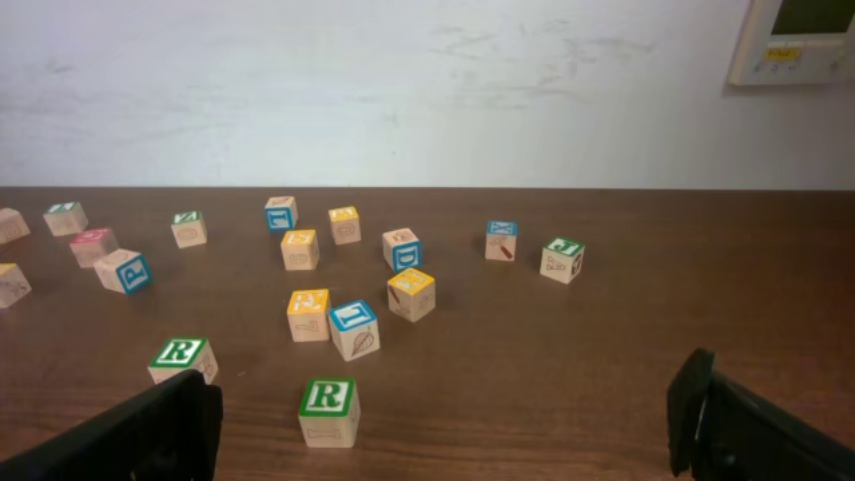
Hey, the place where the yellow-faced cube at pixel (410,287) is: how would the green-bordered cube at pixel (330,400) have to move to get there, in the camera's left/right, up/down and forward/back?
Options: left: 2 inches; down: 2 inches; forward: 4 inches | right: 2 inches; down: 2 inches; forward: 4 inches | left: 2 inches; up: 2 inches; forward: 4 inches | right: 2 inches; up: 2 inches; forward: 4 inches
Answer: right: 2 inches; up: 2 inches; forward: 4 inches
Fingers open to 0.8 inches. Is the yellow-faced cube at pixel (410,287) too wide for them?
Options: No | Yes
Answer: Yes
